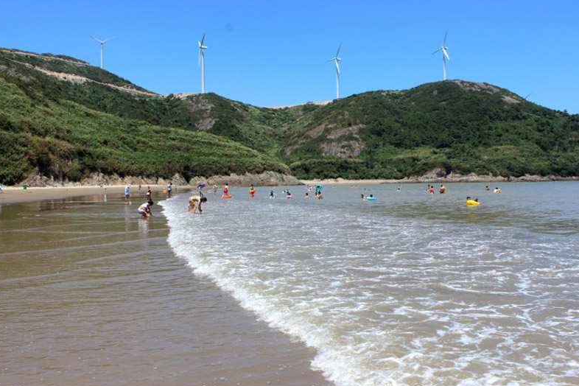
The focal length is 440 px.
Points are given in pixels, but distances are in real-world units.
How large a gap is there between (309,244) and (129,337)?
350 inches

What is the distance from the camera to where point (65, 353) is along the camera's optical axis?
4959 mm

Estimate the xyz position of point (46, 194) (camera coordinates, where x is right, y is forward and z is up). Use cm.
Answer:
(-2662, 4767, -22)

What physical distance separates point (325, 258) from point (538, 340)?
21.0 feet

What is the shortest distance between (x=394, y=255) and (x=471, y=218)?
13.2 meters

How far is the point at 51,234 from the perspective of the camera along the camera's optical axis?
15.8 metres

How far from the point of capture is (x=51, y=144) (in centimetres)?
6492

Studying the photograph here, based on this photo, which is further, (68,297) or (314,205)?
(314,205)

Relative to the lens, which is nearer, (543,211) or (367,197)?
(543,211)

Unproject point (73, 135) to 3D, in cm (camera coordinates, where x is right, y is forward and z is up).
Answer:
(-3810, 7692, 1002)

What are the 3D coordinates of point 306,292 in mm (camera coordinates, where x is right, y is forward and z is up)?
(302, 8033, -1832)

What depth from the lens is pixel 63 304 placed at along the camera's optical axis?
6.99 m

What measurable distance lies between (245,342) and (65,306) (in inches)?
131

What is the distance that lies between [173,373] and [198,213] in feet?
72.7

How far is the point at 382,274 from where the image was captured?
31.3 feet

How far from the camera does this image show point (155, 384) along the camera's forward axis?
4.22 m

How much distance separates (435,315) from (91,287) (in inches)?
241

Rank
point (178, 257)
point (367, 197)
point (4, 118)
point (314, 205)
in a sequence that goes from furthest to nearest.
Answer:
point (4, 118), point (367, 197), point (314, 205), point (178, 257)

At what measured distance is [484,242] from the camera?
14.4 m

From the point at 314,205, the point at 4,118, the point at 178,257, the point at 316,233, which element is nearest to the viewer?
the point at 178,257

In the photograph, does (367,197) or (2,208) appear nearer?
(2,208)

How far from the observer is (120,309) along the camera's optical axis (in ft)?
22.2

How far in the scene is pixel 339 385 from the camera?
4.35m
